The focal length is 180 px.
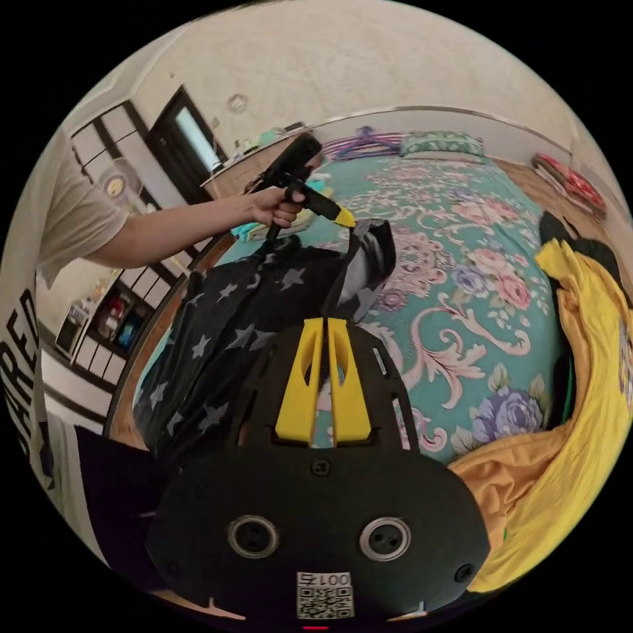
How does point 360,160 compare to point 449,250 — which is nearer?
point 449,250

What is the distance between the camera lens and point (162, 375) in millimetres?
421

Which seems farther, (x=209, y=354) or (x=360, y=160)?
(x=360, y=160)

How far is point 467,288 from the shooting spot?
292 millimetres

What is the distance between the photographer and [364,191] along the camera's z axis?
2.271 feet

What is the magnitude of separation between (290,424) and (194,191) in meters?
3.507

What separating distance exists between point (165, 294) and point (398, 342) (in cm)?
318.5

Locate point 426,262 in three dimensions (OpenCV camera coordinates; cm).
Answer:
(24.2, -13.4, 36.0)

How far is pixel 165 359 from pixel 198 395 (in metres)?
0.274

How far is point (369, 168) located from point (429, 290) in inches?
42.77

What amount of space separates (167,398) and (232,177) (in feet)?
6.324

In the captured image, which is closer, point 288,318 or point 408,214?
point 288,318

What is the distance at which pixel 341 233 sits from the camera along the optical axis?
0.537m

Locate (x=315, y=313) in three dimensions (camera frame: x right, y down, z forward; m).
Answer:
(-0.007, -0.017, 0.364)

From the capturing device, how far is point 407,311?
31.4cm

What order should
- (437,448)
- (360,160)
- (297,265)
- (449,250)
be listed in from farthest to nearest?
(360,160) > (297,265) > (449,250) > (437,448)

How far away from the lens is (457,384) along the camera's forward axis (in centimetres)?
22.0

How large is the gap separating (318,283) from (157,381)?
564 millimetres

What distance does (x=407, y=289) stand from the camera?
338 millimetres

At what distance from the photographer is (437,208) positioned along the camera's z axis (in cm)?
47.0

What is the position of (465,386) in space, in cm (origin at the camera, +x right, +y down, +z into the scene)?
(21.9, 9.6, 21.4)

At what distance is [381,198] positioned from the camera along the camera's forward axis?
1.981 ft

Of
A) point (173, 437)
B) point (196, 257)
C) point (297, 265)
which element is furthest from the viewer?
point (196, 257)
